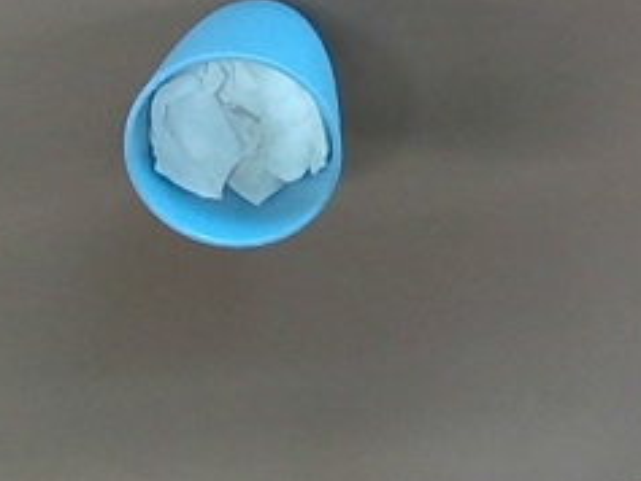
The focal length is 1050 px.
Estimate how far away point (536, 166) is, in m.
0.50
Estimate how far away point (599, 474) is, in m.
0.58
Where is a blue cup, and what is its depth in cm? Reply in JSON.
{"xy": [260, 31], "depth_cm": 40.2}
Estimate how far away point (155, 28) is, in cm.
46.9
